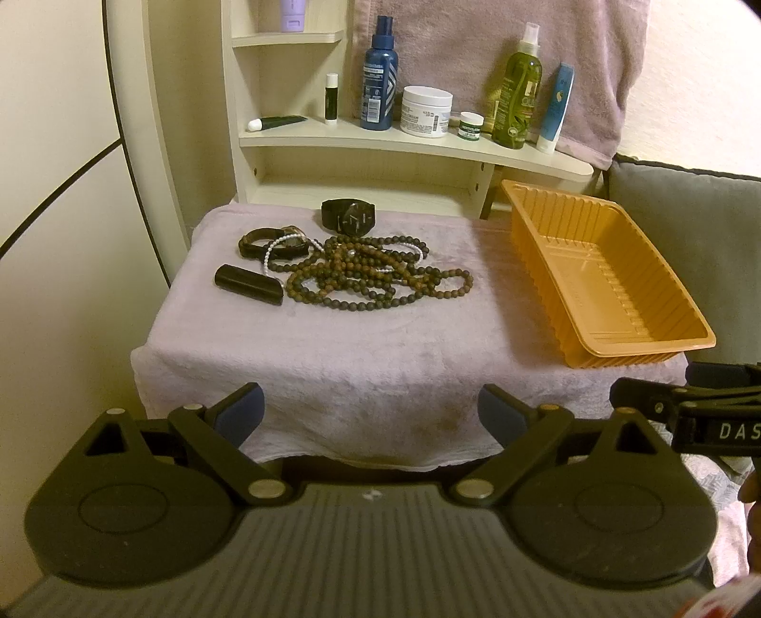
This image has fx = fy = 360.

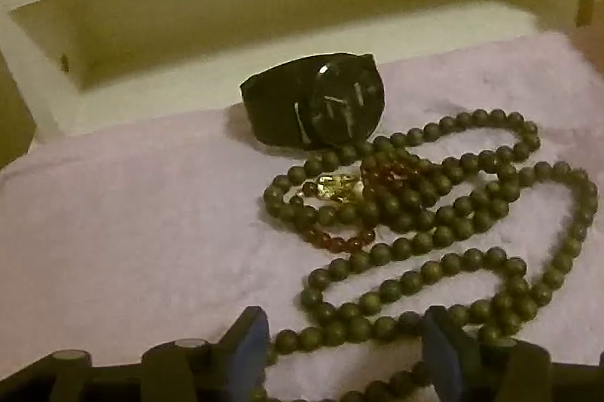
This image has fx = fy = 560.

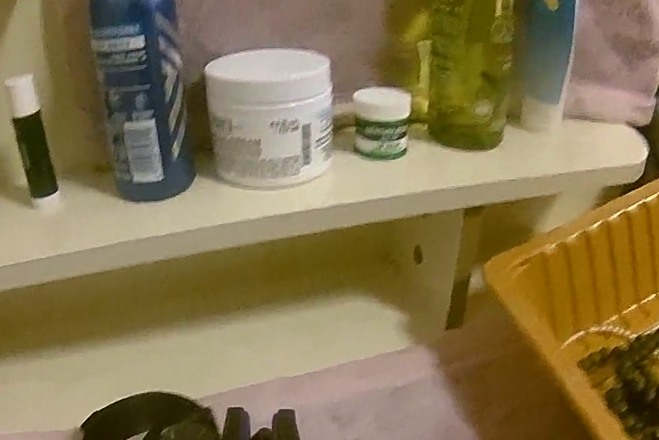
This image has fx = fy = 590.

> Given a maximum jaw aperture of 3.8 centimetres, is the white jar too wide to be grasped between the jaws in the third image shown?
yes
